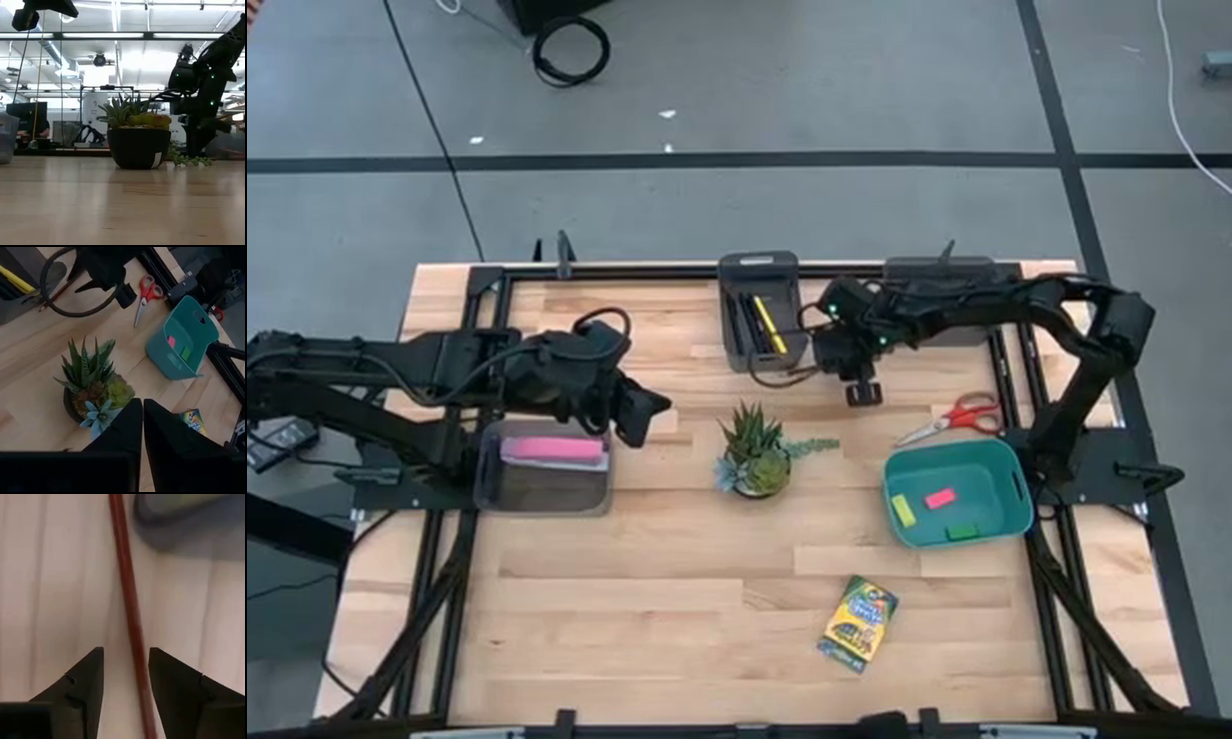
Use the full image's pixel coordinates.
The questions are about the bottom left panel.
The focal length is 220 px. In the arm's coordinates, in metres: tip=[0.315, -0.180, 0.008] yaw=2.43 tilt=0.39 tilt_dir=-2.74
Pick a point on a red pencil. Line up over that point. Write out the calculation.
Red pencil: pixel (127, 582)
Where the gripper would land: (121, 650)
Offset right in the picture ~ 0.002 m
Offset up in the picture ~ 0.037 m
Picture right, in the arm's axes = (cos(yaw), sin(yaw)) = (cos(2.43), sin(2.43)) = (-0.757, 0.653)
Picture up, in the arm's axes = (-sin(yaw), cos(yaw)) = (-0.653, -0.757)
Move = offset right * picture right + offset up * picture up = 0.002 * (-0.757, 0.653) + 0.037 * (-0.653, -0.757) = (-0.026, -0.027) m
Target = tip + move = (0.315, -0.180) + (-0.026, -0.027) = (0.289, -0.207) m
Length of the move = sqrt((-0.026)**2 + (-0.027)**2) = 0.037 m
Lined up before moving (within 0.02 m)? 0.037 >= 0.02, so no
